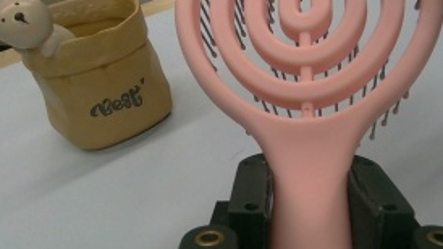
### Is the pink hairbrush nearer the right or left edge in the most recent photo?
right

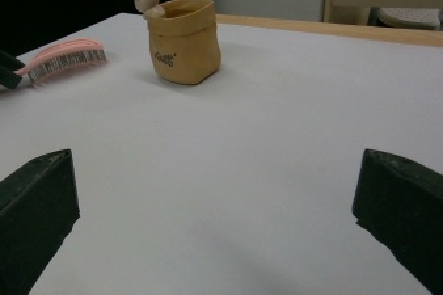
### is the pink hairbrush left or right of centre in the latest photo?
left

